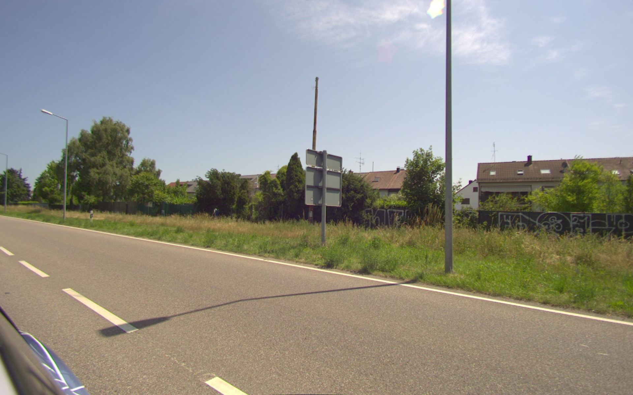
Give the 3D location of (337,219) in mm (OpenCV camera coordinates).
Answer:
(1720, 1505, 21741)

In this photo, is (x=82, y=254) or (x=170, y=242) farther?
(x=170, y=242)

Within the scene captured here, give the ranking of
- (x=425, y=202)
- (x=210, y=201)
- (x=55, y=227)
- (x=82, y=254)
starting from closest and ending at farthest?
(x=82, y=254) → (x=425, y=202) → (x=55, y=227) → (x=210, y=201)

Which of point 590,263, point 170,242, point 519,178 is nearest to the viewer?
point 590,263

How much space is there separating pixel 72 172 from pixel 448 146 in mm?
57896

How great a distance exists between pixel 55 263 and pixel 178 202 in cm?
2949

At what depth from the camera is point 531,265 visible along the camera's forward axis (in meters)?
7.04

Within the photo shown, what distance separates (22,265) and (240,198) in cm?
2020

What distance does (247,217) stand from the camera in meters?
27.4

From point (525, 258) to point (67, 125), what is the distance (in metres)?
32.4

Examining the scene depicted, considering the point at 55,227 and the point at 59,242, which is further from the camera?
the point at 55,227

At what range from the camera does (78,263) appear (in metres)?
8.27

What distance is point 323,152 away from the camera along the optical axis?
10996 millimetres

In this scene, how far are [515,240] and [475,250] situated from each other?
3.34ft

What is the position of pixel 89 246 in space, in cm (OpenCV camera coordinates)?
(-792, 175, 1174)

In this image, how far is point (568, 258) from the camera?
826 cm

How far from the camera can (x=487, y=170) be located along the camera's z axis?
5316 centimetres

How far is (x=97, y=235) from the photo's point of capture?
1628 centimetres

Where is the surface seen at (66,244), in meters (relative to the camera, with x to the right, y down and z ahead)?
(-9.32, 1.78, 12.51)

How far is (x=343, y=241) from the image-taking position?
1136cm

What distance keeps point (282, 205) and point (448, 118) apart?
61.5 feet

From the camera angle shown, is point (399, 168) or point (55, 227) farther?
point (399, 168)

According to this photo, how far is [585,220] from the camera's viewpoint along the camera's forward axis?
17.5 meters
